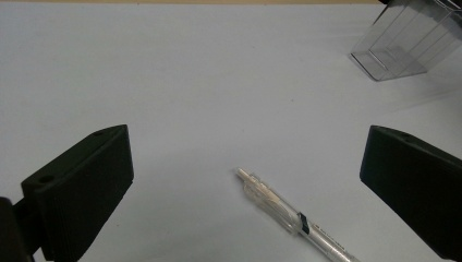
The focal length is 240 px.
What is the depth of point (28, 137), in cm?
16.8
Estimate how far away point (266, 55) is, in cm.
29.7
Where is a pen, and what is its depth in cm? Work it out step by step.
Position in the image: (262, 194)
Opposite edges: (286, 229), (300, 212)
Size in the image = sqrt((300 - 286)**2 + (229 - 212)**2) = 22 px
Actual size ~ 1.6 cm
Depth = focal length * actual size / size in the image = 240 * 1.6 / 22 = 17.5 cm
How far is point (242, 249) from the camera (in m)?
0.153
